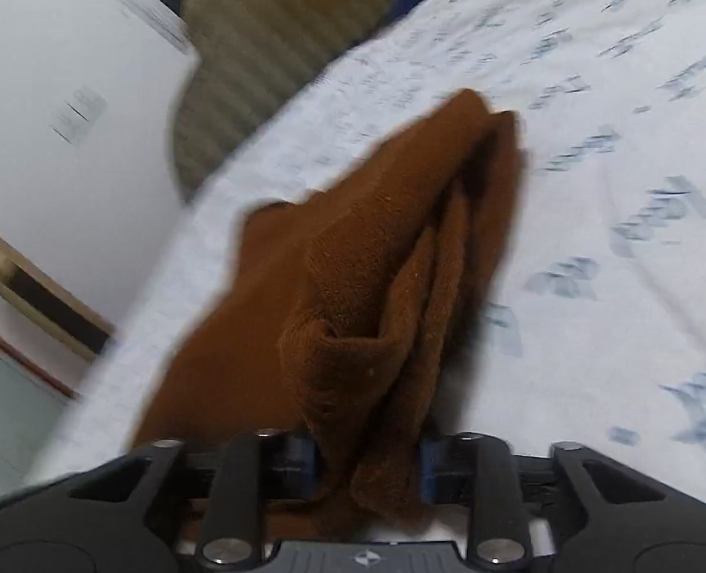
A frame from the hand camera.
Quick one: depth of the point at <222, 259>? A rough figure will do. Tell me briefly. It's 51 centimeters away.
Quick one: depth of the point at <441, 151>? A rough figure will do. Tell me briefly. It's 16 centimeters away.
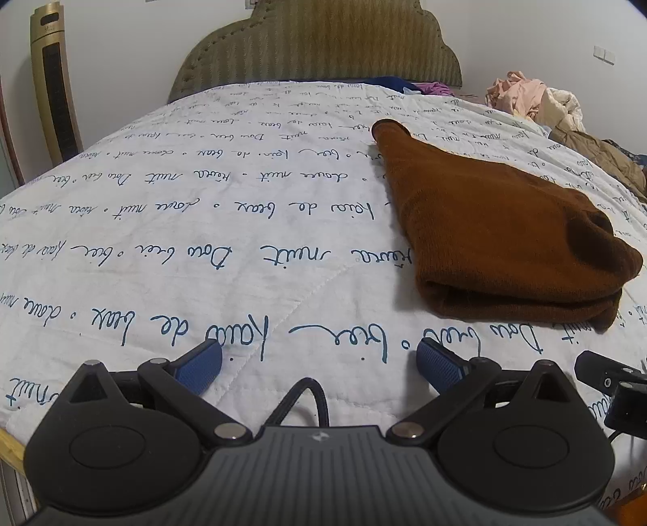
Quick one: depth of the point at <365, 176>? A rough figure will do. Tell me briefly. It's 31 centimeters away.
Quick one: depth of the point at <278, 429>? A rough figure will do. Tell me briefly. It's 6 centimeters away.
